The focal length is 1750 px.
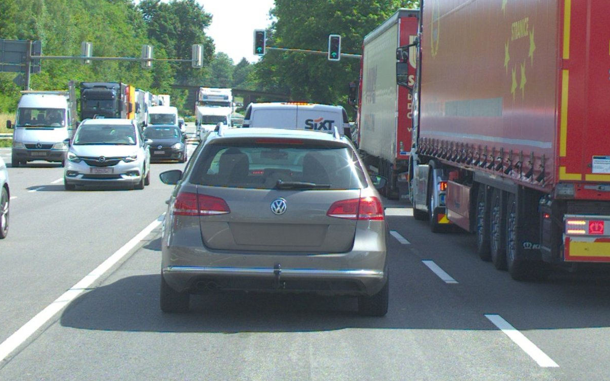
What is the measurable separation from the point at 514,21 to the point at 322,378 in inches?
340

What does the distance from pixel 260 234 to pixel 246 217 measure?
16 centimetres

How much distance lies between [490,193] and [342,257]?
26.8ft

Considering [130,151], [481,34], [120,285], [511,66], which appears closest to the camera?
[120,285]

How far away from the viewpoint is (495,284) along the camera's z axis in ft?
55.3

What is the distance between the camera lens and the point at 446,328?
42.8ft

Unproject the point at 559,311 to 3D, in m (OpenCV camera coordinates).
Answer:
(2.09, 0.99, 14.37)

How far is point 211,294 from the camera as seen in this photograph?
13.6m

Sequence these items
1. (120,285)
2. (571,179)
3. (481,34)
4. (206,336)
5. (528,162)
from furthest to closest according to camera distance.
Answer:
(481,34)
(528,162)
(120,285)
(571,179)
(206,336)

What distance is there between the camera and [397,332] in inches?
505

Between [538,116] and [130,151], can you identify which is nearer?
[538,116]

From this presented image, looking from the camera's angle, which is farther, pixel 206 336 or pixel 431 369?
pixel 206 336

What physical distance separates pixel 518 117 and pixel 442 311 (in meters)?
3.93

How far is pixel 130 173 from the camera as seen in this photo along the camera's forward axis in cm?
4034

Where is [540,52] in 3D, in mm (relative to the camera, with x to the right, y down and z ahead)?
(2206, -1286, 16315)

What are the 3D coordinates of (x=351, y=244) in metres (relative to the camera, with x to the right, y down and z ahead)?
(0.34, 0.39, 12.80)

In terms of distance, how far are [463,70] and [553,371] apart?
13.1 meters

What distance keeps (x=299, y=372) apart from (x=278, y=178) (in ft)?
7.97

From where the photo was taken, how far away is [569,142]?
14226 millimetres

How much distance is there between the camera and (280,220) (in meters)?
12.7

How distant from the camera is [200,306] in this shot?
1364 centimetres

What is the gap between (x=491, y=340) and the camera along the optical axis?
1253cm

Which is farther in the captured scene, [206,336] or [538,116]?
[538,116]
